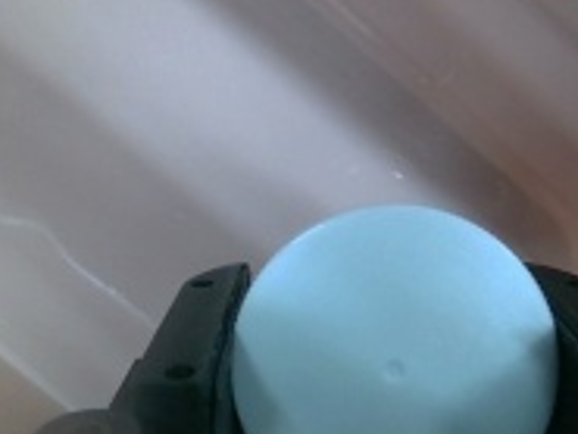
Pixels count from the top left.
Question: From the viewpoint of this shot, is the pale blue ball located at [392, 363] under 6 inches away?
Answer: Yes.

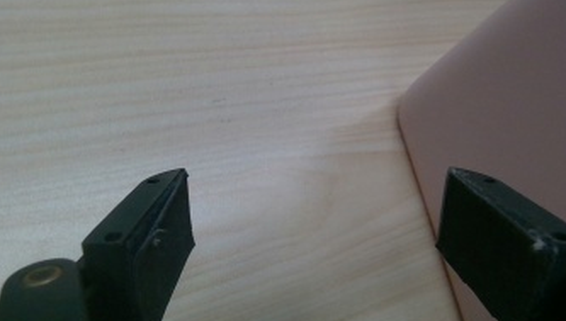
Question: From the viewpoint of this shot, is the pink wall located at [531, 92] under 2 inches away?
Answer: No.

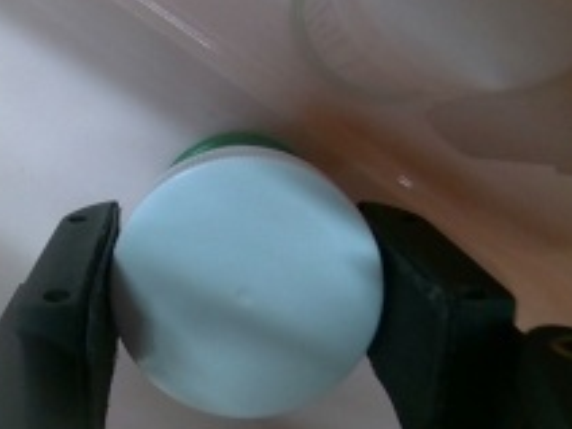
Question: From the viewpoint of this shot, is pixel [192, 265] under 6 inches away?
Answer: Yes.

